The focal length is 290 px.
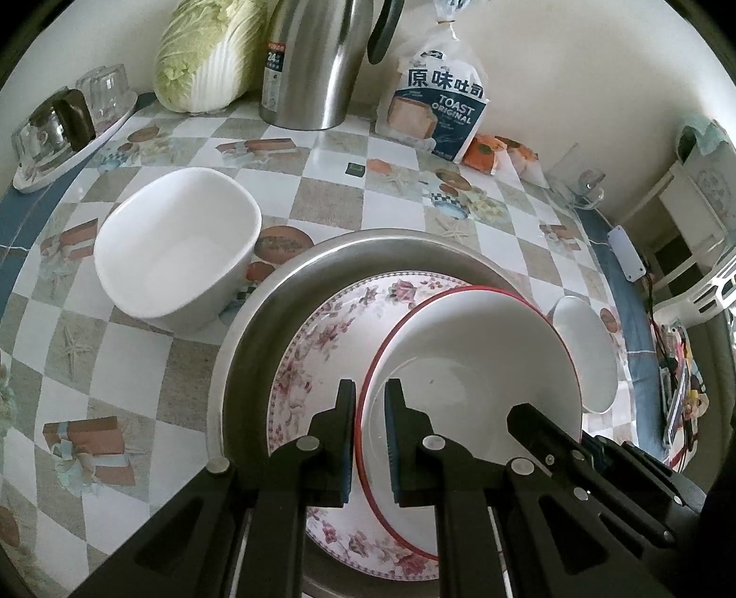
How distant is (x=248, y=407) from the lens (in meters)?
0.117

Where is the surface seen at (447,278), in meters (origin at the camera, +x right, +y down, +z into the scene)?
(0.050, -0.013, 0.179)

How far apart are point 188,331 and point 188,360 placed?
0.065 feet

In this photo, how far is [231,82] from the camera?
263 mm

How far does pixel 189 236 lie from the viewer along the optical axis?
203 millimetres

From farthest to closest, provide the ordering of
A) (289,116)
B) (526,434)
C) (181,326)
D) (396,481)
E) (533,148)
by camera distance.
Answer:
(533,148) → (289,116) → (181,326) → (526,434) → (396,481)

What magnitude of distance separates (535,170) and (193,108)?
53.7cm

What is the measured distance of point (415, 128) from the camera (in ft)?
1.086

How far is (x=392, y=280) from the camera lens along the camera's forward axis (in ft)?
0.554

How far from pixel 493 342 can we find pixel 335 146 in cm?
29.1

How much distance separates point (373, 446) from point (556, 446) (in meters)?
0.088

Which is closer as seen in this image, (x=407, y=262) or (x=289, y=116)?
(x=407, y=262)

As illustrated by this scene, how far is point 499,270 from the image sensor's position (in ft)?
0.646

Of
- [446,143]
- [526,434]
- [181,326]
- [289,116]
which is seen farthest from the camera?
[446,143]

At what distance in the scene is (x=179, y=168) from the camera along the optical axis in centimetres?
24.1

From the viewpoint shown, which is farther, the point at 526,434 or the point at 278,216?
the point at 278,216

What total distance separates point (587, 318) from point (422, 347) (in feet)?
0.699

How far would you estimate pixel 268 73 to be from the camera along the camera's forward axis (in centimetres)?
25.9

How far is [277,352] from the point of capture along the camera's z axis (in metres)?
0.134

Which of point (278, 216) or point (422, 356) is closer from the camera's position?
point (422, 356)

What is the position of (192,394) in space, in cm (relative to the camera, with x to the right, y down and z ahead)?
(-11.6, 6.1, 15.7)

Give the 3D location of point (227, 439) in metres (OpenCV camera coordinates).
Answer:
(-0.061, 0.060, 0.104)

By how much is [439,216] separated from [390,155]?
10.8cm
